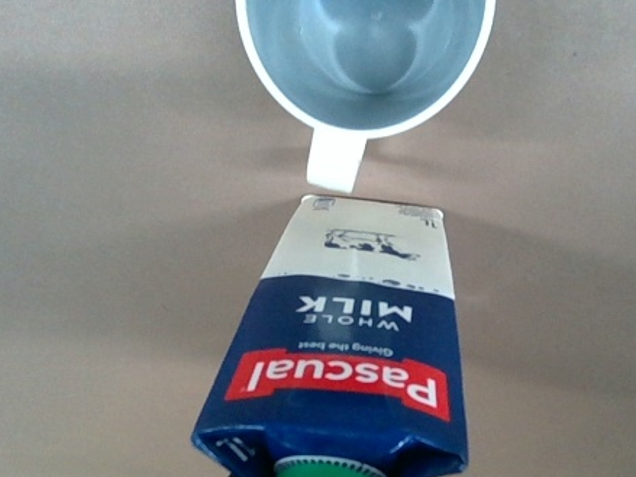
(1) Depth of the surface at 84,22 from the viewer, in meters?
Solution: 0.288 meters
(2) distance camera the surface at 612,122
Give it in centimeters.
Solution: 26.6 centimeters
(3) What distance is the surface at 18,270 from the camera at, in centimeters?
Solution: 34.0 centimeters
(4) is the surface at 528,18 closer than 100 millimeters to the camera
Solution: no
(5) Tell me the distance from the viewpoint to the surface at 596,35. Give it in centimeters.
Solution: 25.5 centimeters
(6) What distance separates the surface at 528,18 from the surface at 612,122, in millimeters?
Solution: 65 millimeters
